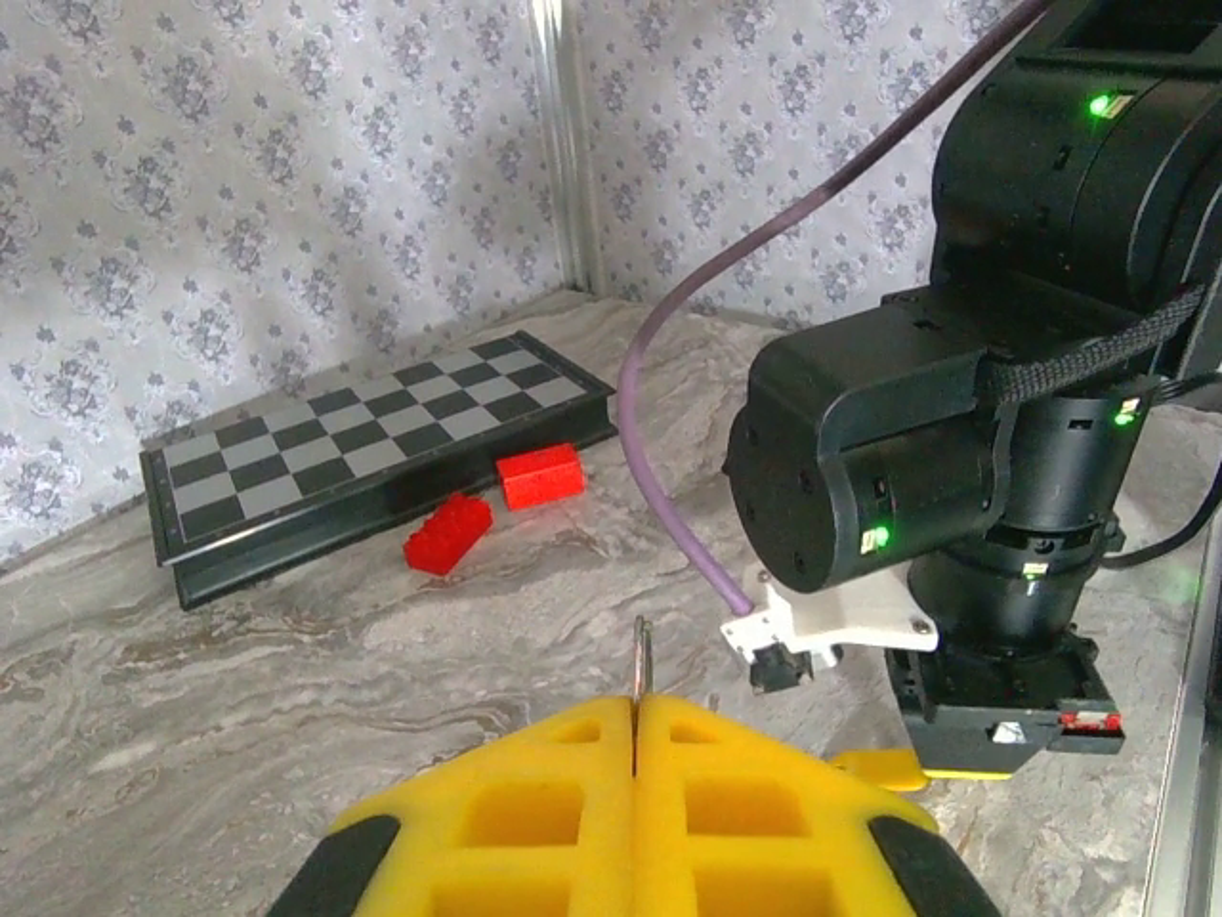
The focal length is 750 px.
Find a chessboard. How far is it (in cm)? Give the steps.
Pixel: (252, 497)
Opposite edges: (155, 535), (575, 366)
Size in the image = √((575 - 155)² + (535 - 366)²) = 453 px
Physical size ≈ 35.1 cm
Distance = focal length × physical size / size in the image = 750 × 35.1 / 453 = 58.1 cm
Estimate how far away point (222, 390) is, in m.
0.695
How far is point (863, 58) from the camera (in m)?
0.709
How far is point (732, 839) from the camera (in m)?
0.061
